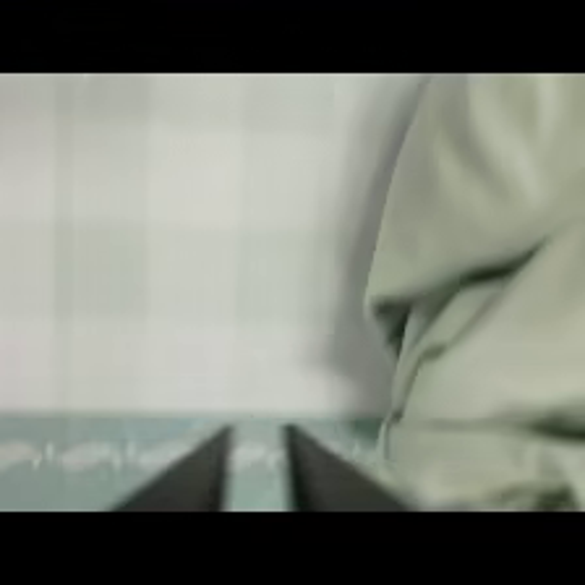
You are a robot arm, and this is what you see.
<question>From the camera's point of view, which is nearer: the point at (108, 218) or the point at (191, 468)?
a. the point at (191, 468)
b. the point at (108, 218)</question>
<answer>a</answer>
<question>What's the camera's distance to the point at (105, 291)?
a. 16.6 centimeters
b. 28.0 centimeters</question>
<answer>b</answer>
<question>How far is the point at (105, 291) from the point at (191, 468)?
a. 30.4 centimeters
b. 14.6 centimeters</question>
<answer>b</answer>
